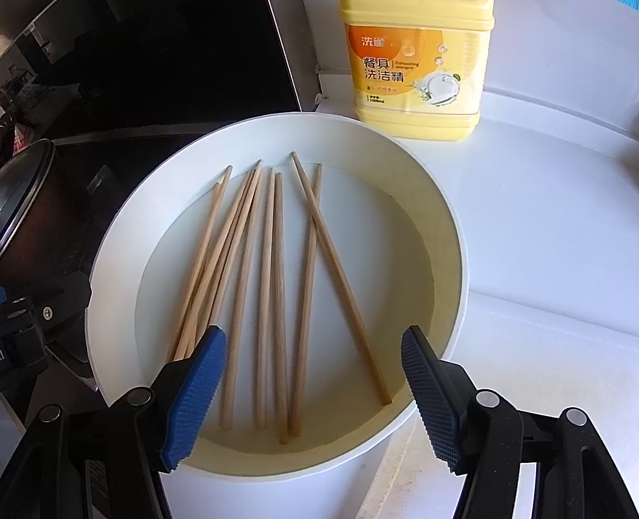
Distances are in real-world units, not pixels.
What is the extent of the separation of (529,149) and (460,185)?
4.72 inches

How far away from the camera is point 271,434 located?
203mm

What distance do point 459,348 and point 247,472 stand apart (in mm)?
169

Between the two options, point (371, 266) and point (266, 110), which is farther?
point (266, 110)

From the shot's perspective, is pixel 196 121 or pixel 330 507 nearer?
pixel 330 507

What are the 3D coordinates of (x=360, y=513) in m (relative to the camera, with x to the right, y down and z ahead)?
(0.030, 0.178, 0.176)

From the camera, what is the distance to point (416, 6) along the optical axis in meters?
0.199

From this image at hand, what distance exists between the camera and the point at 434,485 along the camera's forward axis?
0.579 ft

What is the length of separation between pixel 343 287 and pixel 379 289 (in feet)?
0.088

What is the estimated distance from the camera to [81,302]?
0.121 meters

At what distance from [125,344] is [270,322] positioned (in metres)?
0.133

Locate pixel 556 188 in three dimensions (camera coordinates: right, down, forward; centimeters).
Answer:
(25.8, -7.7, 28.1)

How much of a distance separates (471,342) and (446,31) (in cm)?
25.6

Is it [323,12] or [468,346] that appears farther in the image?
[323,12]

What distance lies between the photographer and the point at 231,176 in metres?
0.323

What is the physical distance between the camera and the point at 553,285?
0.767ft

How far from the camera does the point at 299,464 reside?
15.4 cm

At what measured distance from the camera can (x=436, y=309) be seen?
221 mm

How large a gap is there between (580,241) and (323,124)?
27.5 centimetres

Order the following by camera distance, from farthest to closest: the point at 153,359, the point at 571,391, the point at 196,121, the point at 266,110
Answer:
the point at 196,121
the point at 266,110
the point at 153,359
the point at 571,391

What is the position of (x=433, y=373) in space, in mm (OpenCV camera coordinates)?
(32, 32, 85)

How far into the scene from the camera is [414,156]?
224mm

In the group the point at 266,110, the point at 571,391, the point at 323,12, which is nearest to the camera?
the point at 571,391
